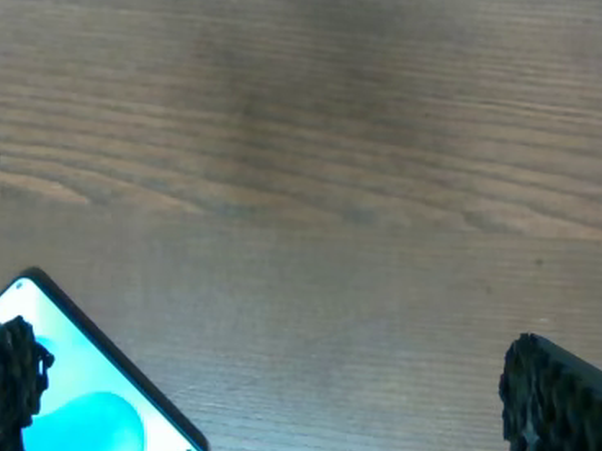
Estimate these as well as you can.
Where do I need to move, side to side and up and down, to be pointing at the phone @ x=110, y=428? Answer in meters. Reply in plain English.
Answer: Move 0.091m to the left and 0.187m down to align with the phone @ x=110, y=428.
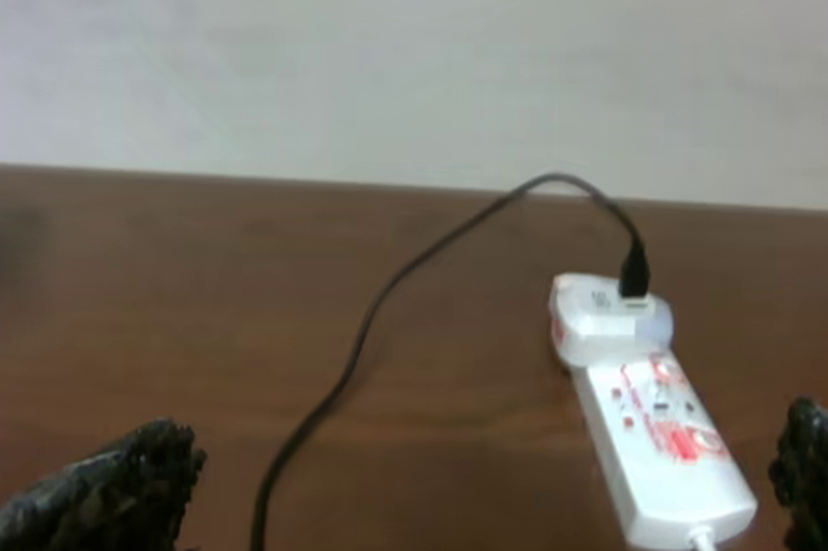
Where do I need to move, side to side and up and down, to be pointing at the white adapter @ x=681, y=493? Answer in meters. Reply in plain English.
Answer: Move 0.099m to the right and 0.146m down to align with the white adapter @ x=681, y=493.
